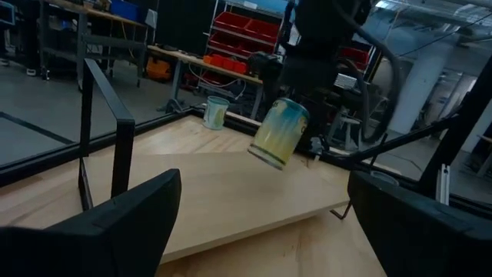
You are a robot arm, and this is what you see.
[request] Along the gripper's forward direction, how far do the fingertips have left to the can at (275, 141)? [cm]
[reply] To be level with the can at (275, 141), the gripper must still advance 25 cm.
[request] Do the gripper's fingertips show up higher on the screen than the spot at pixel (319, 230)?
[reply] Yes.
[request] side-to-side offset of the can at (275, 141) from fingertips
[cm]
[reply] In the left-right direction, the can at (275, 141) is displaced from the claw by 3 cm to the right.
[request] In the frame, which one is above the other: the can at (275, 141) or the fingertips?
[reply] In the frame, the can at (275, 141) is above the fingertips.
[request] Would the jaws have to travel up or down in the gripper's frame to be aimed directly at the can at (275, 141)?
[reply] To aim directly at the can at (275, 141), the end effector must shift, in its own frame, down.
